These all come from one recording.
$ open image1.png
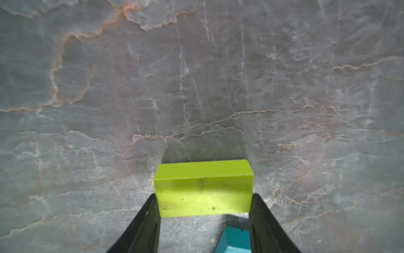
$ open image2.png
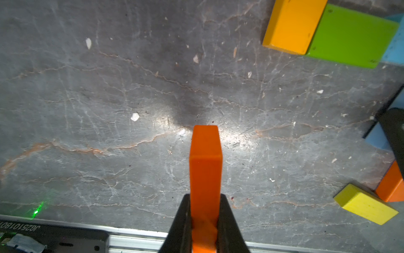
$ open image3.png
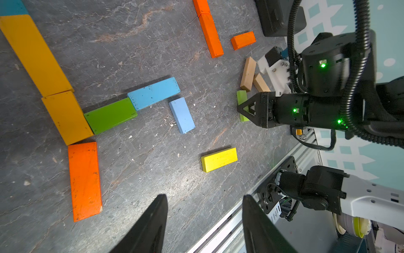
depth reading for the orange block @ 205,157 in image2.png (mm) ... 63
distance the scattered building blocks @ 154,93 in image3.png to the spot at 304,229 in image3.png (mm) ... 614
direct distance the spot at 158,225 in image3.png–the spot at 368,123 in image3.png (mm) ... 263
